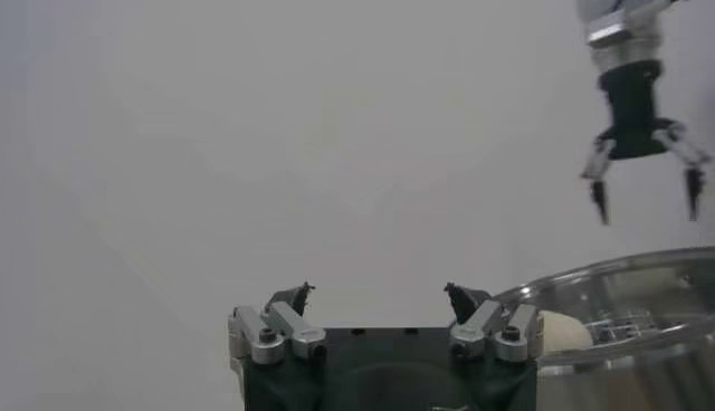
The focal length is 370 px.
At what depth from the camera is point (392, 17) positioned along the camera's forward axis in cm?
70.7

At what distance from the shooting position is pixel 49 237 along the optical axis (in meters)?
0.570

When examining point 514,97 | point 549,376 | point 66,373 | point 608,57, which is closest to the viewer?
point 549,376

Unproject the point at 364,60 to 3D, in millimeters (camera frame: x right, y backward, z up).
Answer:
(10, -687, 274)

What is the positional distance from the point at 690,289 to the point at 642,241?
1.402 ft

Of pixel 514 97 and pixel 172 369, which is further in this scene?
pixel 514 97

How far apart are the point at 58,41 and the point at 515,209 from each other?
2.777 feet

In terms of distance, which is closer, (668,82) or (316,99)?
(316,99)

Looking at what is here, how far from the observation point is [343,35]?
2.246 feet

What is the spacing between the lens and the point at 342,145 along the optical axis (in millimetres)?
664

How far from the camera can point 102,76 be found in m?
0.599

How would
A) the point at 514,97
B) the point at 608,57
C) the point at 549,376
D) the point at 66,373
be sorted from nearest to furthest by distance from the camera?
the point at 549,376 < the point at 608,57 < the point at 66,373 < the point at 514,97

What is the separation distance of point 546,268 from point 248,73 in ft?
2.169

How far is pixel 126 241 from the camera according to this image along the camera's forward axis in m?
0.589

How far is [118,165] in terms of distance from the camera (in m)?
0.595

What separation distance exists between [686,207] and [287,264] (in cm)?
85.3

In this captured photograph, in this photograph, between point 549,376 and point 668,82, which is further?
point 668,82

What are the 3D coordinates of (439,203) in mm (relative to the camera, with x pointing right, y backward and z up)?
(149, -685, 6)

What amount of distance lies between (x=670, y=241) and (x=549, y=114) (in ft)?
1.225

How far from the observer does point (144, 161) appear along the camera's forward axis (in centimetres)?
60.2

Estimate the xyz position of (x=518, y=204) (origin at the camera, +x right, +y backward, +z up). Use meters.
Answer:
(0.311, -0.713, 0.004)

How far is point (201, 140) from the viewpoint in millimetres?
621

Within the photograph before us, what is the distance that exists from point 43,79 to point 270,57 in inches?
14.23
